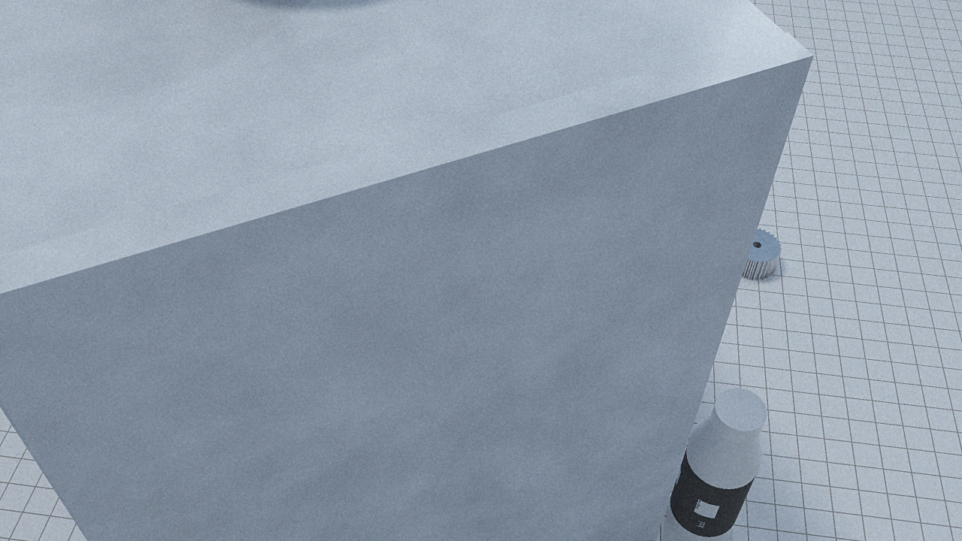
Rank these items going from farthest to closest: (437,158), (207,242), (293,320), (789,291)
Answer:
1. (789,291)
2. (293,320)
3. (437,158)
4. (207,242)

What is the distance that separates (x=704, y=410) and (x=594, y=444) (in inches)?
9.29

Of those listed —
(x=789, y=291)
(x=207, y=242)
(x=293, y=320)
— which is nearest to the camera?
(x=207, y=242)

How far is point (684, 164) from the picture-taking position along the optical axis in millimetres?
368

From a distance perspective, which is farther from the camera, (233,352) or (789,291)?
(789,291)

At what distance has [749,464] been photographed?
1.879ft

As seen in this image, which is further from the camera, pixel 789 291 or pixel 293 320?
pixel 789 291

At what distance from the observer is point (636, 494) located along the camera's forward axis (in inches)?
22.84

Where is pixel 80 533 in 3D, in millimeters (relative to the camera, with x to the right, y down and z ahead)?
(-270, 177, 645)

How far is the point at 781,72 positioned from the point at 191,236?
8.58 inches

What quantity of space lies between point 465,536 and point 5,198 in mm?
308

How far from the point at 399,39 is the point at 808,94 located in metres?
0.716

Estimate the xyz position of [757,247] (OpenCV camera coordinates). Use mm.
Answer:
(233, -19, 805)

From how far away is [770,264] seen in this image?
79.2 cm

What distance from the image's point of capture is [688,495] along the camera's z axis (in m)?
0.611

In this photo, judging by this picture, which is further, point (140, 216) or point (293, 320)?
point (293, 320)

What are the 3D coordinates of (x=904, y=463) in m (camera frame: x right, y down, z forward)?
(0.304, 0.138, 0.688)

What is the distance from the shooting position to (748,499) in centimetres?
66.8

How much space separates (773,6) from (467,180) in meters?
0.864

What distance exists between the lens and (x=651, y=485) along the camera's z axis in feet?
1.901

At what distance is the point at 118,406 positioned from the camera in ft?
1.078

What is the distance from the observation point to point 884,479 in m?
0.680

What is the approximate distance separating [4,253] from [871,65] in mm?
929
